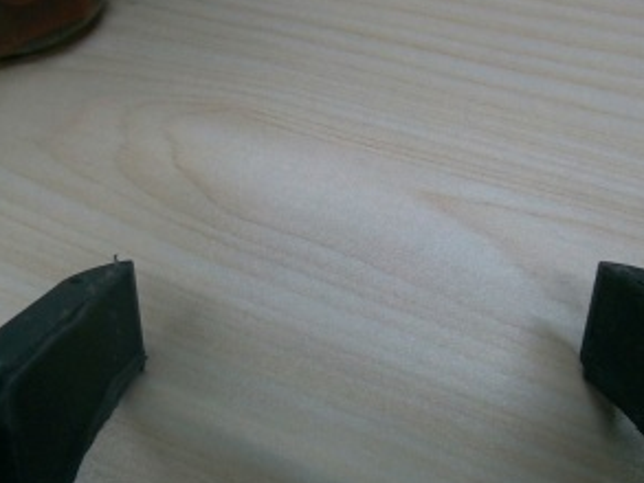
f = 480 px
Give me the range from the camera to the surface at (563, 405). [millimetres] 93 millimetres.
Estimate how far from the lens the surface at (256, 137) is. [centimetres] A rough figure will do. 13 centimetres.
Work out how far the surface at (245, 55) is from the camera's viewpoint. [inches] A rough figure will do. 6 inches.
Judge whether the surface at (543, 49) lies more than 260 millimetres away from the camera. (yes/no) No.
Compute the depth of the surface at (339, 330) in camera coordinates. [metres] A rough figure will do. 0.10 metres.
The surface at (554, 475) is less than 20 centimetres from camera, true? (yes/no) Yes.
